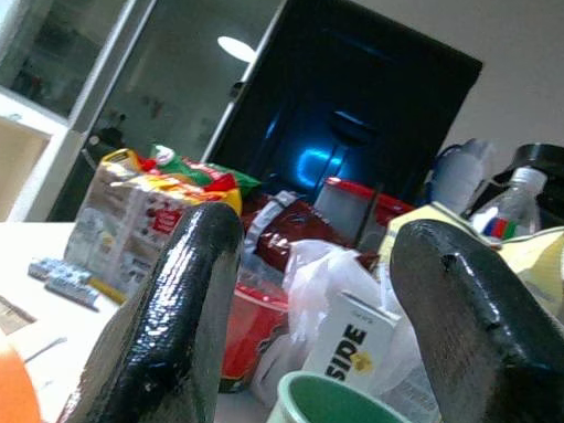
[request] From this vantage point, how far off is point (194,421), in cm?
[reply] 6.3 centimetres
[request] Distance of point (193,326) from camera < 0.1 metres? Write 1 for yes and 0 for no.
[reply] 1
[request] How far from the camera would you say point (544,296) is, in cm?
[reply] 33.9 centimetres
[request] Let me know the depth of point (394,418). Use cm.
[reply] 22.4 centimetres
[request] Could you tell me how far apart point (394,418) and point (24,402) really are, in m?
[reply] 0.182 metres
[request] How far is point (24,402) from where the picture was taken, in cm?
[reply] 21.5 centimetres
